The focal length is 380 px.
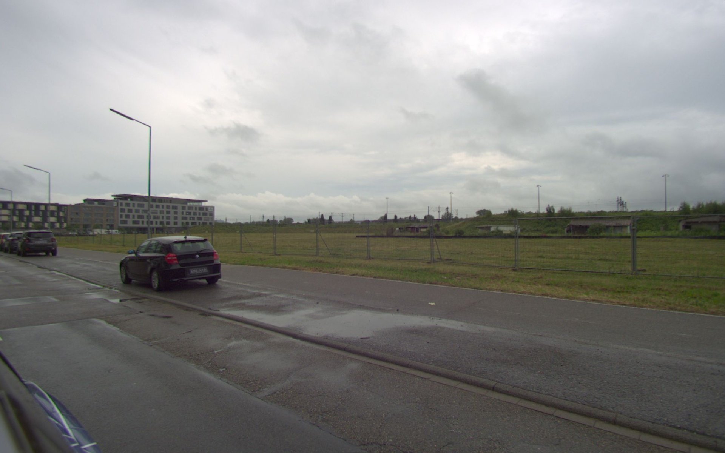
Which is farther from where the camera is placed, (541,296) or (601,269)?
(601,269)

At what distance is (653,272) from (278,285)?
12.2m

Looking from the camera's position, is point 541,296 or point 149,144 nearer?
point 541,296

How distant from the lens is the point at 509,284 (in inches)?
413

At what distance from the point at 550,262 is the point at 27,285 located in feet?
63.6

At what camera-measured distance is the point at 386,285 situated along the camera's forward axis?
413 inches

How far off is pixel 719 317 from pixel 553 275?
264 inches

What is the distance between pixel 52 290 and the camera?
10.8 m

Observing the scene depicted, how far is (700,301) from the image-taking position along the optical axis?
25.0ft

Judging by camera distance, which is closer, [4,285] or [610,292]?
[610,292]

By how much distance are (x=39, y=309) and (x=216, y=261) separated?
154 inches

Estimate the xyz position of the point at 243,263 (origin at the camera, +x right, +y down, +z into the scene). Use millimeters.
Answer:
(-5413, 1777, 18004)

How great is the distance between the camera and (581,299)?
816 cm

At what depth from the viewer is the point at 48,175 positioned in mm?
44343

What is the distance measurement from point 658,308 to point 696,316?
25.6 inches

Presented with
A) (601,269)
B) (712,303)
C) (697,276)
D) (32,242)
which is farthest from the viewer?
(32,242)

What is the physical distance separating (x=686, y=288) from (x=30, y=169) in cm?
5710

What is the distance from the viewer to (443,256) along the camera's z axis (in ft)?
66.2

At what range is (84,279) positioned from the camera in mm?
13357

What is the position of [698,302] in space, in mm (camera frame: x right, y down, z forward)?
(6786, 1502, 7490)

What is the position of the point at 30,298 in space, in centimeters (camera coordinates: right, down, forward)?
(-799, 175, 922)

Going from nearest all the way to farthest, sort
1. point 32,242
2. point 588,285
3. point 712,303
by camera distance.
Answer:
point 712,303, point 588,285, point 32,242

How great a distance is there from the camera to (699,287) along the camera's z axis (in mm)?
9533
